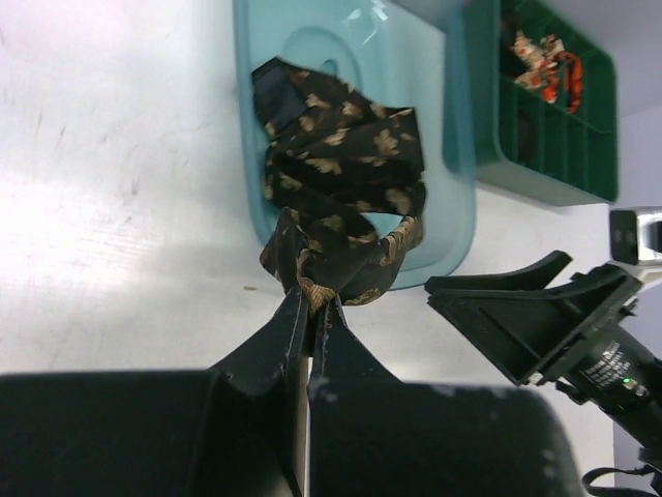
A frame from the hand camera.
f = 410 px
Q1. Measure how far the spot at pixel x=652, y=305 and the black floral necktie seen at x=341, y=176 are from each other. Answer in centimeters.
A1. 70.4 centimeters

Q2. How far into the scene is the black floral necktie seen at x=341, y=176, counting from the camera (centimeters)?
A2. 35.3 centimeters

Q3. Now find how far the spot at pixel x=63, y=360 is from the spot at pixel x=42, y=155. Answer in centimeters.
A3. 14.5 centimeters

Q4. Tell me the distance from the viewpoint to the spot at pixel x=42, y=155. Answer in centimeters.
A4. 28.4 centimeters

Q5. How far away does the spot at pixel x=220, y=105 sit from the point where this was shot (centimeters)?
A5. 35.8 centimeters

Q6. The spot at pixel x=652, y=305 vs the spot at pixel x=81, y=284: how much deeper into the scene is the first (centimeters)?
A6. 43.5 centimeters

